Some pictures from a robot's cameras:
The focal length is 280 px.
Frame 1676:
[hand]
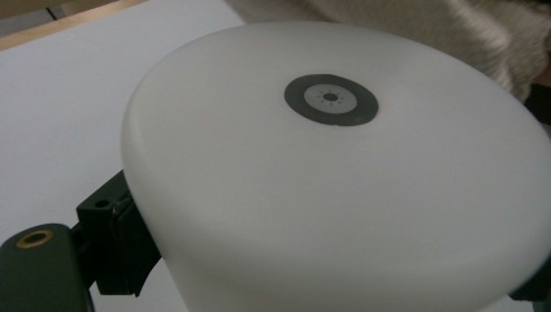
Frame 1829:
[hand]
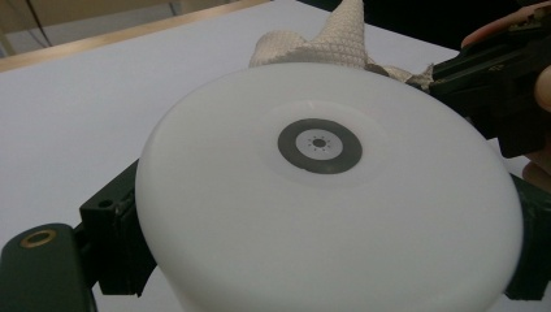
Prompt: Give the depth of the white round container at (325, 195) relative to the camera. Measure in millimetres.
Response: 59mm.

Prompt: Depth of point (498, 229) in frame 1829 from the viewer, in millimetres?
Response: 55mm.

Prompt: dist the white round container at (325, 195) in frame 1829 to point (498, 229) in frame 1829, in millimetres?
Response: 34mm.

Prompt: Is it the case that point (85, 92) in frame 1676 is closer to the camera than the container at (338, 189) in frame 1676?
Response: No.

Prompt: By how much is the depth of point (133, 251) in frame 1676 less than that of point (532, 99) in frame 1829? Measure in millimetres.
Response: 54mm.

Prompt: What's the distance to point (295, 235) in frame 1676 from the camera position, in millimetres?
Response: 45mm.

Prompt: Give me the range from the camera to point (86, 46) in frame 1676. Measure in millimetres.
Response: 330mm.

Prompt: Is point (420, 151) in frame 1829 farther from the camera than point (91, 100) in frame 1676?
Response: No.

